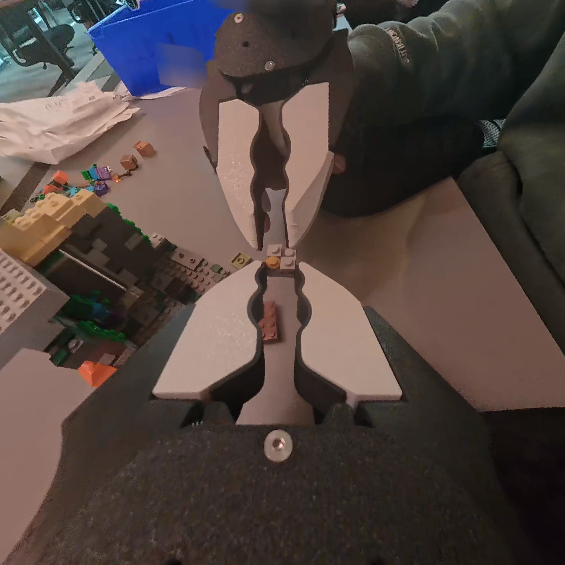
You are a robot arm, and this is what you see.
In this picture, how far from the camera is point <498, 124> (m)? 0.262 m
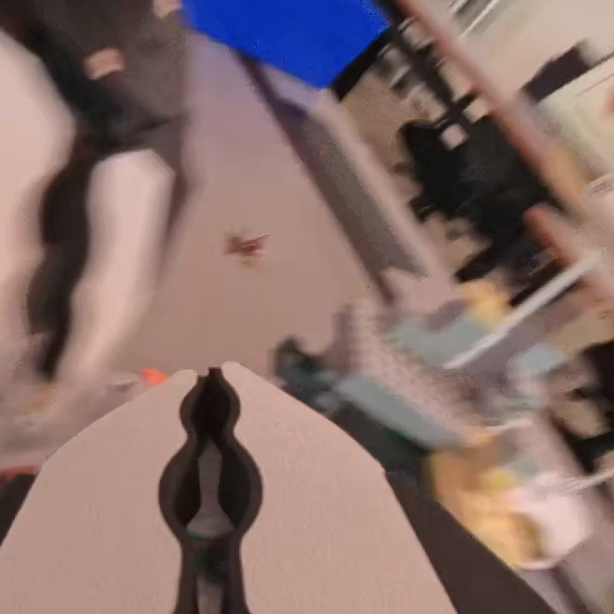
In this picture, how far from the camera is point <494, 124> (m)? 2.014 m
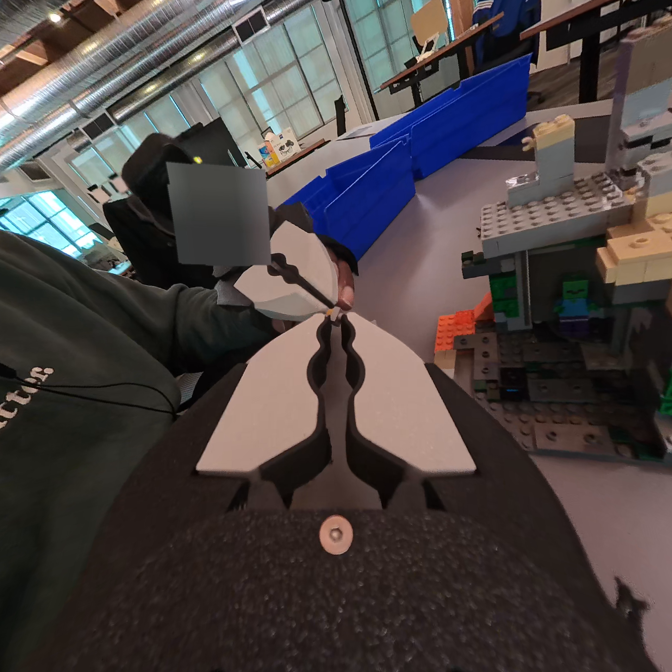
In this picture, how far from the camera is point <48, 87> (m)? 3.774 m
